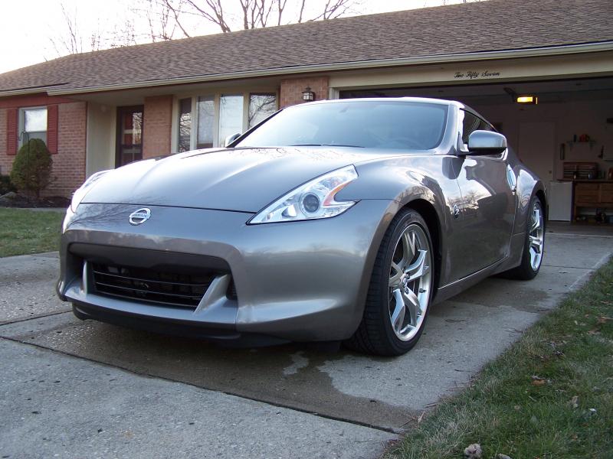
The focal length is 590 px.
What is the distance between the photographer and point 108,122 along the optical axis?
52.9 feet

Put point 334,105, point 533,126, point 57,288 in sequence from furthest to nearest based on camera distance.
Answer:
point 533,126 > point 334,105 > point 57,288

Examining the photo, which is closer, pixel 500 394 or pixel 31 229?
pixel 500 394

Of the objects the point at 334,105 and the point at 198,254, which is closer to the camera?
the point at 198,254

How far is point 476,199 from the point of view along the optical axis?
12.4 feet

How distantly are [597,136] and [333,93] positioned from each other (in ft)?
23.4

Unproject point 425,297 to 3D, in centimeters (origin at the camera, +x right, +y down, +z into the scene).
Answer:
(66, 37, 325)

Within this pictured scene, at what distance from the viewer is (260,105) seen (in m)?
13.2

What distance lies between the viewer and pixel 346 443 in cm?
209

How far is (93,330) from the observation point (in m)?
3.40

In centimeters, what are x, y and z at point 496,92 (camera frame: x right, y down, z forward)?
(436, -316, 1355)

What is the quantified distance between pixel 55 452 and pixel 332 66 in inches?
383

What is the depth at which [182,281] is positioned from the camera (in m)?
2.63

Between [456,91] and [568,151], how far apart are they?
3.68 meters

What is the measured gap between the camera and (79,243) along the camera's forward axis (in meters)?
2.86

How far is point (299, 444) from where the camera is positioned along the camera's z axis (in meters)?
2.08

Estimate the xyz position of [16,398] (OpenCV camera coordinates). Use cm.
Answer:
(-119, 70, 242)

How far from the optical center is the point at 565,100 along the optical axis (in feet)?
47.4

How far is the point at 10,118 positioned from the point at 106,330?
15.6m

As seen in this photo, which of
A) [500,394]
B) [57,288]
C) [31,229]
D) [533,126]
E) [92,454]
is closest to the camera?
[92,454]

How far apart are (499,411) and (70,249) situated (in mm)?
2098

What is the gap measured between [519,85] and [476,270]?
10.1 metres
